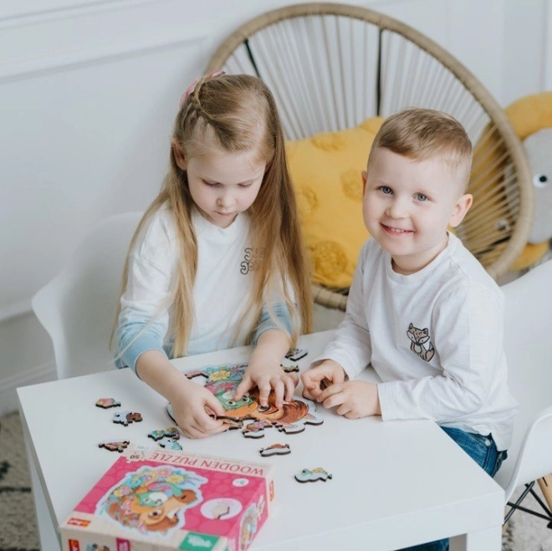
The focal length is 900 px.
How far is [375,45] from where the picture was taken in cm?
275

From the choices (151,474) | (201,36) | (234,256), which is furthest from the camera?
(201,36)

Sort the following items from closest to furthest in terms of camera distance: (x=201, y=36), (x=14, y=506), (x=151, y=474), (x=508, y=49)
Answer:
(x=151, y=474)
(x=14, y=506)
(x=201, y=36)
(x=508, y=49)

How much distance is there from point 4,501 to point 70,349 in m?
0.48

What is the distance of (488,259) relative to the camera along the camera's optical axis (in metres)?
2.47

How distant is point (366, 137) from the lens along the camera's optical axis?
2.48 meters

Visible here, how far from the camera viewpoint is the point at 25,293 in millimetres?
2430

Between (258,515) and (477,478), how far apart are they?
0.97 feet

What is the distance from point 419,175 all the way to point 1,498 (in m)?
1.32

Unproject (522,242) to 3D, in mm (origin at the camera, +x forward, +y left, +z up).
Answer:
(2418, -659, 89)

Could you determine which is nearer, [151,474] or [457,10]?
[151,474]

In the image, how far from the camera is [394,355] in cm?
142

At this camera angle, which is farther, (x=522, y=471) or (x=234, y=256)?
(x=234, y=256)

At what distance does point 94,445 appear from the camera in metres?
1.26

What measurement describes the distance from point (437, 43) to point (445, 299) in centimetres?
172

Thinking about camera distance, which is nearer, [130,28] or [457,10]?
[130,28]

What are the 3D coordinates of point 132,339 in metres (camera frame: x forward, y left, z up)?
(1.51, 0.24, -0.11)

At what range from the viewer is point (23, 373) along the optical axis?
2.49 metres

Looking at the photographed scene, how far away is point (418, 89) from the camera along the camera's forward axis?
8.93ft

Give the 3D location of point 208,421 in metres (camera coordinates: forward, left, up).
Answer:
(1.26, 0.09, -0.20)

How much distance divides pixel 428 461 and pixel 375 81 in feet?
5.84

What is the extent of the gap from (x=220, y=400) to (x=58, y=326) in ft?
1.77

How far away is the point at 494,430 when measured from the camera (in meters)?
1.40
